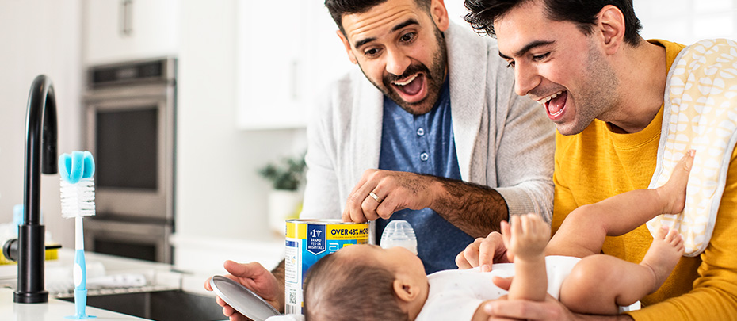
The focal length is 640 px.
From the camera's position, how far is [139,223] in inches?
135

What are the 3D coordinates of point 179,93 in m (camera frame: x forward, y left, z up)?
(3.34, 0.98, 0.34)

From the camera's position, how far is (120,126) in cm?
358

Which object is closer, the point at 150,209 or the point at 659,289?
the point at 659,289

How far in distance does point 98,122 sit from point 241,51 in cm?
94

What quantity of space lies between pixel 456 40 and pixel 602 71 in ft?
2.09

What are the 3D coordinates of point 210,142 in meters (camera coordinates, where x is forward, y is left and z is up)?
(3.48, 0.85, 0.10)

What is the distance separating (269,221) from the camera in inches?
148

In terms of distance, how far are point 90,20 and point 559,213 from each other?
10.7 ft

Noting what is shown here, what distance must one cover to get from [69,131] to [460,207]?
3.01m

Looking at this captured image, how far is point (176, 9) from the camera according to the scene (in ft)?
10.9

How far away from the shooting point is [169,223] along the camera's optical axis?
3.35m

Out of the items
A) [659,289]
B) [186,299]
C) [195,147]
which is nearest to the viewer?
[659,289]

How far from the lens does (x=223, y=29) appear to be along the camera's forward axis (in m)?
3.51

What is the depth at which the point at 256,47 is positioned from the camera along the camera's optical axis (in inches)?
136

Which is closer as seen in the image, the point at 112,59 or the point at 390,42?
the point at 390,42

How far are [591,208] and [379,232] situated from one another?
744mm

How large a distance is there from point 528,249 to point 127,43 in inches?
130

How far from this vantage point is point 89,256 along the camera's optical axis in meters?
2.17

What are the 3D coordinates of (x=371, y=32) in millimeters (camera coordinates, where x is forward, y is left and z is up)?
(1547, -7, 308)

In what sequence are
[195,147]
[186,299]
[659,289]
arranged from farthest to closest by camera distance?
[195,147], [186,299], [659,289]

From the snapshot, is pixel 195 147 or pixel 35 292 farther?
pixel 195 147

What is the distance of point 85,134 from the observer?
3742 millimetres
